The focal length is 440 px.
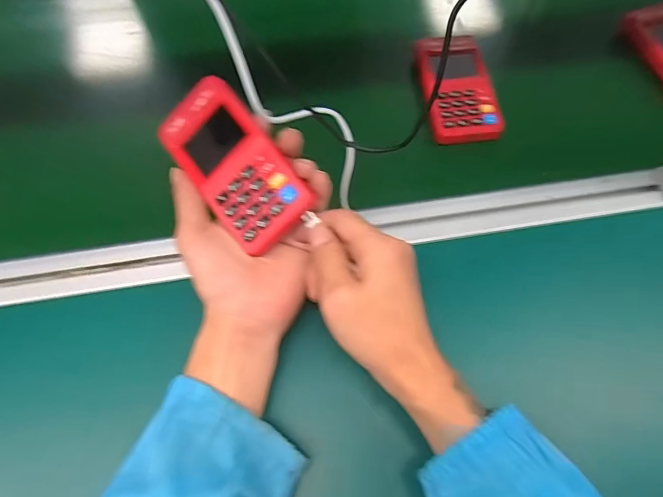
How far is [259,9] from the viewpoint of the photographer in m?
0.56

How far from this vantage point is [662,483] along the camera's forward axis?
474 millimetres

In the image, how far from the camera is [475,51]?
0.47m

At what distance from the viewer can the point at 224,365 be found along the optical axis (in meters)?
0.31

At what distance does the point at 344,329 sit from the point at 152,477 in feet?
0.46

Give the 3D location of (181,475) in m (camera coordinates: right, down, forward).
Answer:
(-0.087, 0.132, 0.261)

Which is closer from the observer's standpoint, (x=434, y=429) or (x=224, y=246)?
(x=434, y=429)

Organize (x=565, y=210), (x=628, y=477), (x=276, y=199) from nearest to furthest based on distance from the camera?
(x=276, y=199)
(x=565, y=210)
(x=628, y=477)

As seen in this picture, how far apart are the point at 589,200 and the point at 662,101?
0.17m

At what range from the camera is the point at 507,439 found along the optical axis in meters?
0.27

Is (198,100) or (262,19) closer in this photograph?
(198,100)

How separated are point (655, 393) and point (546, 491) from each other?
0.36m

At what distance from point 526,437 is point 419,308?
0.11m

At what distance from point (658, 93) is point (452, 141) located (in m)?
0.24

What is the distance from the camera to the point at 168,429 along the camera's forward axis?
0.28 metres

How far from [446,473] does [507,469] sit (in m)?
0.04

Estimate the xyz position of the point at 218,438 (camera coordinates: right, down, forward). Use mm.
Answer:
(-71, 120, 282)

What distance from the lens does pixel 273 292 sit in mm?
330

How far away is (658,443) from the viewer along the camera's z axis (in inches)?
18.95

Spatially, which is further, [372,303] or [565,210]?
[565,210]

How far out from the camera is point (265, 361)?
1.066ft

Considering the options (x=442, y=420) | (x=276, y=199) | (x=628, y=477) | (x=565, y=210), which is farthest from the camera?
(x=628, y=477)

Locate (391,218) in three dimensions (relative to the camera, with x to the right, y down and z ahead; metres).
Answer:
(0.058, -0.028, 0.413)
